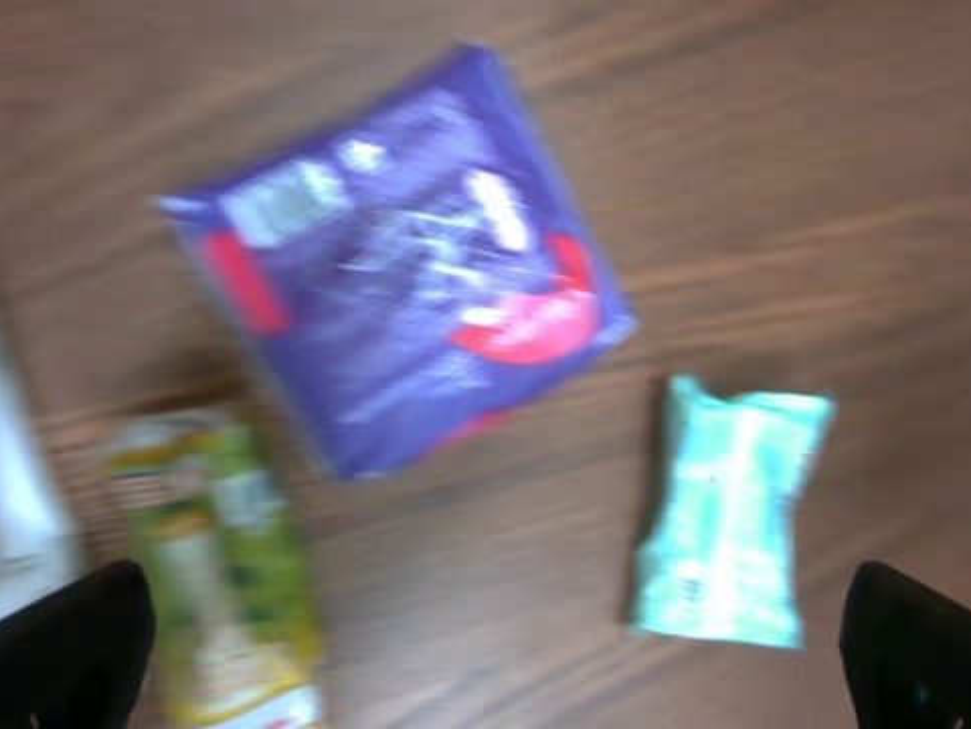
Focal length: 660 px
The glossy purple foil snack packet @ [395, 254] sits 227 mm from the camera.
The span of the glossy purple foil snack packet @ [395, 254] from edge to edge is 127 mm.
